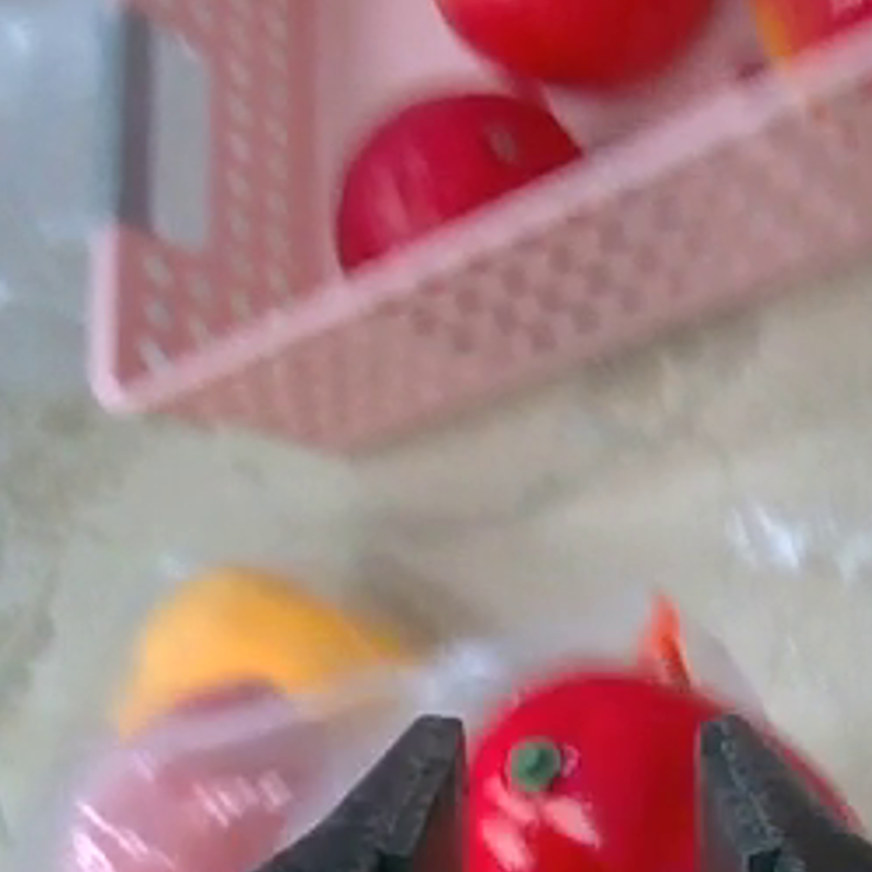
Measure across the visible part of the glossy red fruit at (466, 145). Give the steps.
Actual span ≈ 6.0 cm
Edges: (337, 210), (541, 108)
Span in pixels = √((541 − 337)² + (210 − 108)²) = 228 px
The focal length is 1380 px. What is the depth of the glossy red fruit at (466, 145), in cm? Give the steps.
Depth = focal length × actual span ÷ span in pixels = 1380 × 6.0 ÷ 228 = 36.3 cm
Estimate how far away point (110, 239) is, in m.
0.403
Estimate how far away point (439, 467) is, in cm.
42.5
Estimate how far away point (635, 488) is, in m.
0.382
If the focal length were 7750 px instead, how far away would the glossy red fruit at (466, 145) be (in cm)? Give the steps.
Depth = focal length × actual span ÷ span in pixels = 7750 × 6.0 ÷ 228 = 203.9 cm
